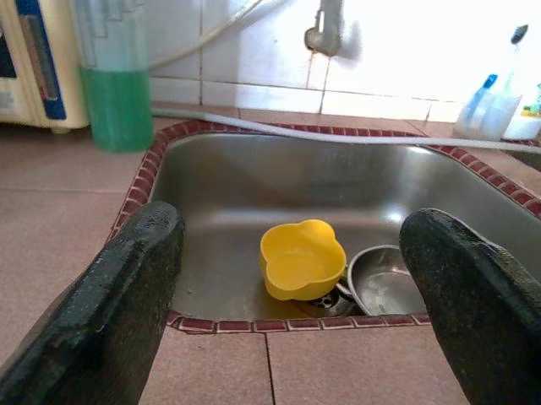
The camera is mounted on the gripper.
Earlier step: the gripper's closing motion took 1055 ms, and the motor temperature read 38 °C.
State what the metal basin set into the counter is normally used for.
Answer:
Washing dishes
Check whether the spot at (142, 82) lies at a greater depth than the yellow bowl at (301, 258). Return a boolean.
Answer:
False
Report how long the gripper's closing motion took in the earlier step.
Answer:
The gripper's closing motion took 1055 ms.
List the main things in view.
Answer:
Sink, yellow bowl, metal cup or pan, container of green liquid, hose, bottles, gripper fingers
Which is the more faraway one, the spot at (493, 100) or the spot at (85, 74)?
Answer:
The spot at (493, 100)
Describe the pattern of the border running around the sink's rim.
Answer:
Dark red tiles with pale lines
